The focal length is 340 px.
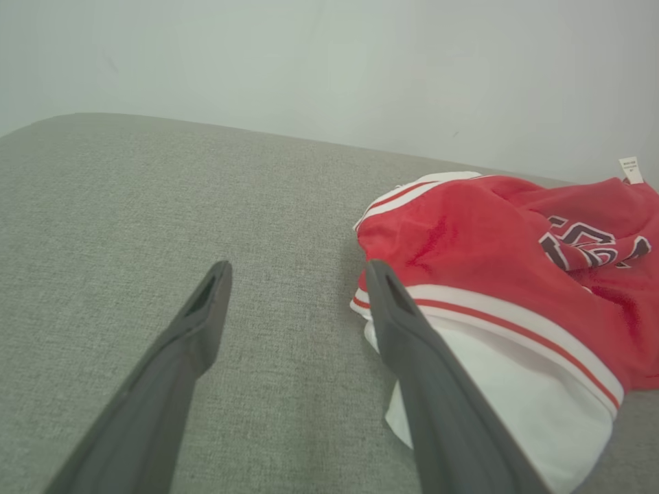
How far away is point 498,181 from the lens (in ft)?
0.889

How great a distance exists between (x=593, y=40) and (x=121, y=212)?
0.697 metres

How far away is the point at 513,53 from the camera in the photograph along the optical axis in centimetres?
54.4

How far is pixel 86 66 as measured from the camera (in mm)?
513

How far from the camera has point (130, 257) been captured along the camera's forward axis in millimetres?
196

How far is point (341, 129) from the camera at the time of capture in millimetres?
595

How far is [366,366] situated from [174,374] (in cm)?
12.4

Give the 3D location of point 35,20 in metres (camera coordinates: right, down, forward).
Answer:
(-0.460, -0.359, 0.470)

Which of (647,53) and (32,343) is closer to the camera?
(32,343)

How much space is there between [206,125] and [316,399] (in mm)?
364

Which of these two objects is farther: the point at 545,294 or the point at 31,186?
the point at 31,186

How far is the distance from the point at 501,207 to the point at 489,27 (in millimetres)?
476

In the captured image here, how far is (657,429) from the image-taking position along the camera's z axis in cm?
18.1

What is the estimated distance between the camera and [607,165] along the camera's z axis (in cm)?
65.2

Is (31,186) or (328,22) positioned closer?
(31,186)

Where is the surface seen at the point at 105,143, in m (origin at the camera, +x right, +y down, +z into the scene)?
(-0.226, -0.106, 0.317)

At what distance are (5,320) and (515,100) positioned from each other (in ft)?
2.299

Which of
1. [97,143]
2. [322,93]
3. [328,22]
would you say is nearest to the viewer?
[97,143]

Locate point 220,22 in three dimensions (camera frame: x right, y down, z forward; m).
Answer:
(-0.164, -0.342, 0.497)

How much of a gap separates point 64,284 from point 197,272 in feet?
0.246

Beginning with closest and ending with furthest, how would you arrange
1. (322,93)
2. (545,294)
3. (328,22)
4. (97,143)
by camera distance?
(545,294) < (97,143) < (328,22) < (322,93)

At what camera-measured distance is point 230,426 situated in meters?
0.141

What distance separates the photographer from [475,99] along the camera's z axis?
580 millimetres
